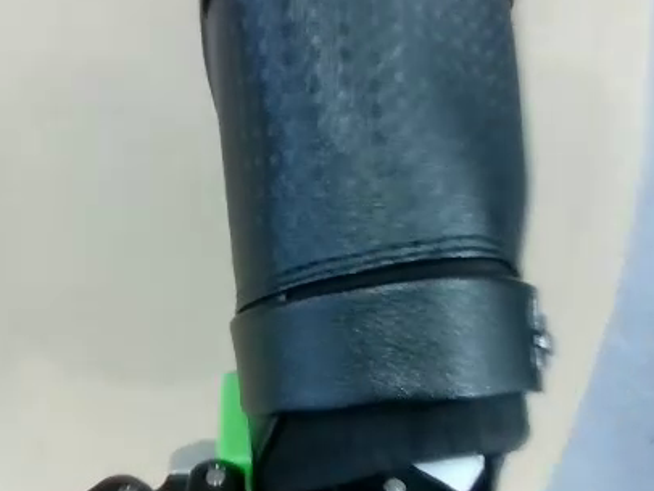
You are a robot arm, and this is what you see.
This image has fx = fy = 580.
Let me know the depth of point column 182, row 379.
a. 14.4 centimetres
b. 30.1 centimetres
b
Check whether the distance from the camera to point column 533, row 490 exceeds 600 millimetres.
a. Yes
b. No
b
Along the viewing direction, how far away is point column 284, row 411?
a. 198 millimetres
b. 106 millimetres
b
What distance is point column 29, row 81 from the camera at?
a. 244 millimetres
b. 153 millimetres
a
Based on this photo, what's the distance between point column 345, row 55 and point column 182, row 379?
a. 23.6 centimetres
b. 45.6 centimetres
a
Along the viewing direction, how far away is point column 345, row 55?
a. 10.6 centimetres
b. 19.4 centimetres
a
